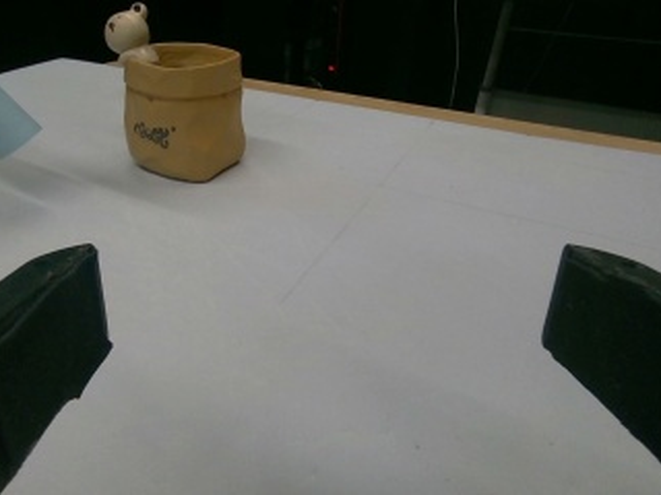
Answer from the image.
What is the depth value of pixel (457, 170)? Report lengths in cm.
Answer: Approximately 33.5 centimeters.
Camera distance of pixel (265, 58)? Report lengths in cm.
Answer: Approximately 141.9 centimeters.
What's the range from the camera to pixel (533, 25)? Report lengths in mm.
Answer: Approximately 1473 millimeters.
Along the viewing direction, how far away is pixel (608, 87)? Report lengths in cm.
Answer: Approximately 147.0 centimeters.
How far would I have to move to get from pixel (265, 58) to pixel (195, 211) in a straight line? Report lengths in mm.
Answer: Approximately 1295 millimeters.
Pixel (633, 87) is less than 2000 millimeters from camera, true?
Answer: Yes.
